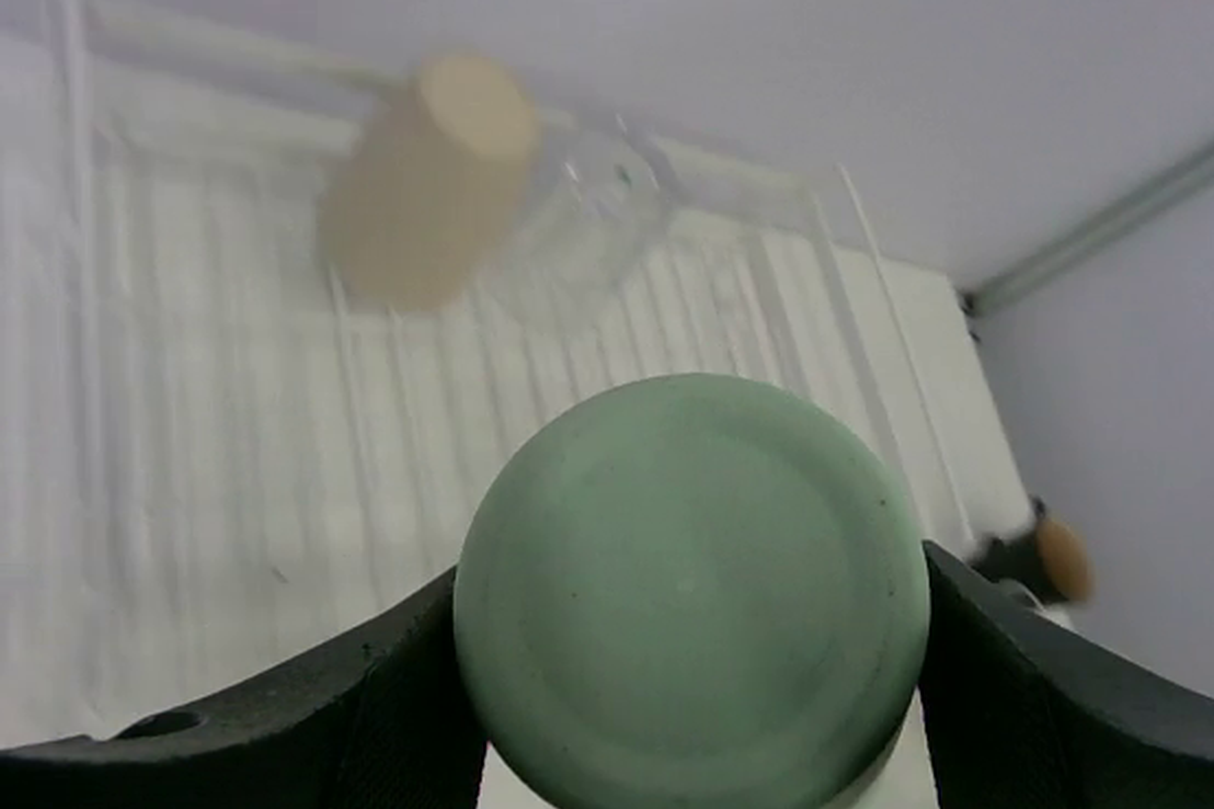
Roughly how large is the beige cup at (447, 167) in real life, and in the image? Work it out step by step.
Actual span: about 12.3 cm
Endpoints: (349, 291), (516, 82)
Span in pixels = sqrt((516 - 349)^2 + (291 - 82)^2) = 268 px
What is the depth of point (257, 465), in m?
0.394
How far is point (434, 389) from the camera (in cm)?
46.4
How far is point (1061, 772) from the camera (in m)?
0.080
